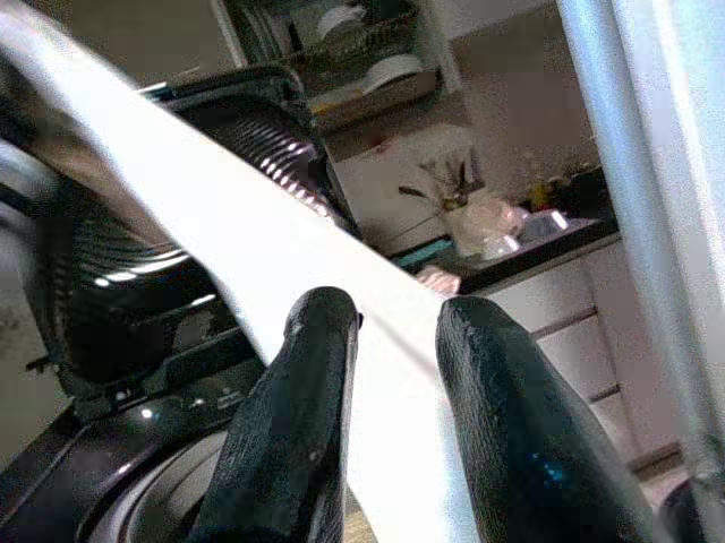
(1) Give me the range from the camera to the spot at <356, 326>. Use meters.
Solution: Maybe 0.093 m.
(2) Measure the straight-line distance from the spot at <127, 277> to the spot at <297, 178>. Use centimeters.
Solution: Around 28.0 cm.
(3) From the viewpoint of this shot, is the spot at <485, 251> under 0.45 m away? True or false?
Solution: False.
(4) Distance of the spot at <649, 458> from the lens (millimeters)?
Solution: The spot at <649, 458> sits about 942 mm away.
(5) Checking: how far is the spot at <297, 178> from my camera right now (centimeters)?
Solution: Looks like 68.3 cm.
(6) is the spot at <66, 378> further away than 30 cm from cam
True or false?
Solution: True.
